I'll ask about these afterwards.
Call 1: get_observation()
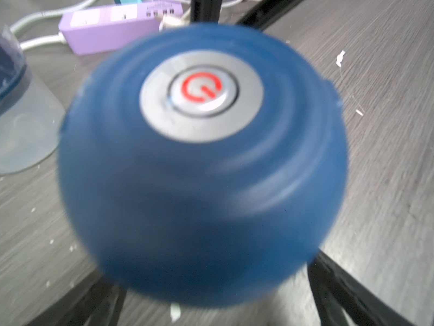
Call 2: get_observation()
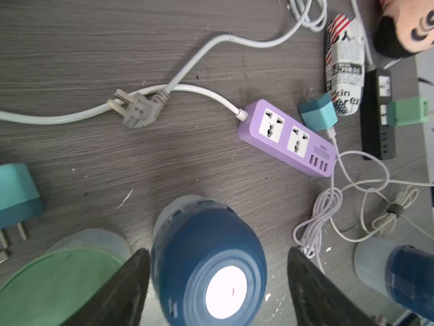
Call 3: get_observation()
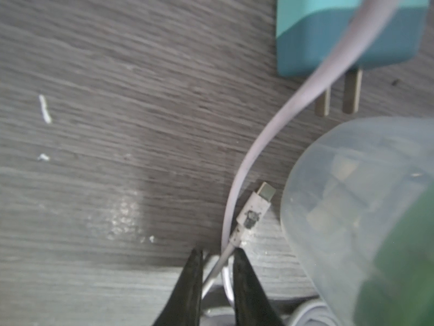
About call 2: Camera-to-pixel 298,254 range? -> 3.5in.
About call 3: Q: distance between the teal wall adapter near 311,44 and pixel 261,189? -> 2.3in.
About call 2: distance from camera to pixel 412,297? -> 10.7in.
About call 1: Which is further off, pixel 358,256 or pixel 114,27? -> Pixel 114,27.
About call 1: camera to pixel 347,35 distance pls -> 10.5in.
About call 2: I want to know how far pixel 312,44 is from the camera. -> 12.1in.
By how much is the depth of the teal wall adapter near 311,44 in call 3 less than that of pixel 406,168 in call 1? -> 4.2in.
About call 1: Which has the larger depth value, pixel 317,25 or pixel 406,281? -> Pixel 317,25.
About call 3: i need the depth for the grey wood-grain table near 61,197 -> 2.9in.
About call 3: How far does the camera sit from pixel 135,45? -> 2.5in.
